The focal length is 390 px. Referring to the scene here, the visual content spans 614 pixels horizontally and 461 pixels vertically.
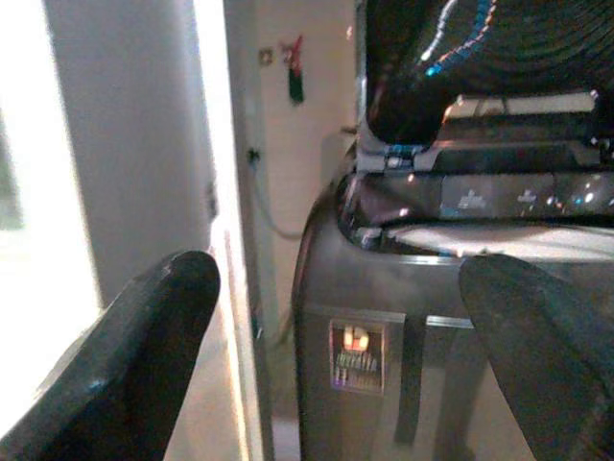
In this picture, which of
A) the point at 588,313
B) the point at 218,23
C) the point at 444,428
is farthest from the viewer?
the point at 444,428

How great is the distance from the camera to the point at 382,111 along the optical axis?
1.976 feet

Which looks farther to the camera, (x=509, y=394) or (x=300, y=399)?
(x=300, y=399)

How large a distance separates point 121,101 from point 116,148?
2.7 centimetres

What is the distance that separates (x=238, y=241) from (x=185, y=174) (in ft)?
0.24

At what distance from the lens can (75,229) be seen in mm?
196

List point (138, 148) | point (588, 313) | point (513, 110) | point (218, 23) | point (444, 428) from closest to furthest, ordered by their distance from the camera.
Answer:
1. point (588, 313)
2. point (138, 148)
3. point (218, 23)
4. point (444, 428)
5. point (513, 110)

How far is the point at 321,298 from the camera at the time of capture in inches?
13.40

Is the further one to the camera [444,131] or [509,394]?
[444,131]

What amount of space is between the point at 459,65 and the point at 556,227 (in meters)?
0.29

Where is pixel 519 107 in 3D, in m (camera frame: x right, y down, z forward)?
(0.315, -0.178, 0.579)

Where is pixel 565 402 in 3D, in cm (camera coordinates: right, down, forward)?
(4.2, 2.9, 6.3)

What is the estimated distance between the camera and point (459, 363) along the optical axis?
0.32 metres

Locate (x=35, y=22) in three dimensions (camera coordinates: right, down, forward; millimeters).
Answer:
(-122, -91, 175)

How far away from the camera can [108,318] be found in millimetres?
67

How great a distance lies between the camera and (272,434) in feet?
1.34

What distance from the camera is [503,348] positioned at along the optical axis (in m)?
0.08

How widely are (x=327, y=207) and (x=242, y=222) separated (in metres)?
0.09

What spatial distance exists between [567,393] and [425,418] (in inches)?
12.24

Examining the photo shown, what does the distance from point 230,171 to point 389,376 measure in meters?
0.22

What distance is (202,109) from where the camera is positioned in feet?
0.94

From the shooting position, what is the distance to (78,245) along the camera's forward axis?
19.8 cm

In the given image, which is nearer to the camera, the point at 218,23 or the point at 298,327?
the point at 218,23
